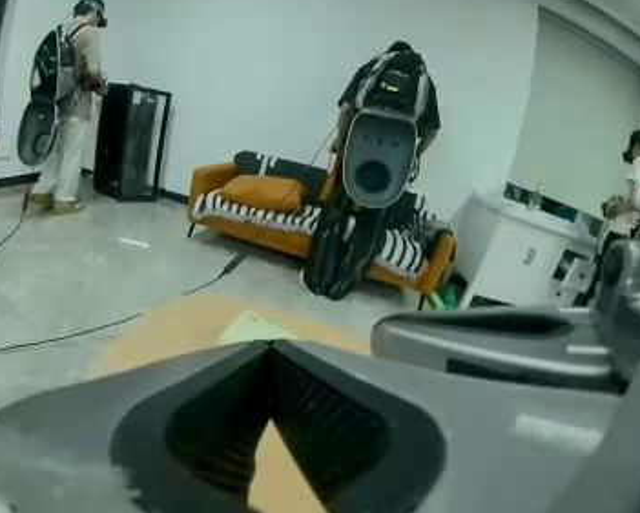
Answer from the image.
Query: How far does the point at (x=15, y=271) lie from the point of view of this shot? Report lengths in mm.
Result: Estimated at 865 mm.
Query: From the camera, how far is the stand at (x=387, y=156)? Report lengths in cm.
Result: Looks like 118.3 cm.
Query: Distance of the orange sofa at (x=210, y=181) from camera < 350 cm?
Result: Yes
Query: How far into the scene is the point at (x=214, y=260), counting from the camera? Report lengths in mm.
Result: Looks like 1640 mm.
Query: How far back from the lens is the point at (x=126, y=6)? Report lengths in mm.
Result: About 1541 mm from the camera.
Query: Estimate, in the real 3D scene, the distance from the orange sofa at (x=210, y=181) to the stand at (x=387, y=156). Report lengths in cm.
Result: They're about 112.4 cm apart.
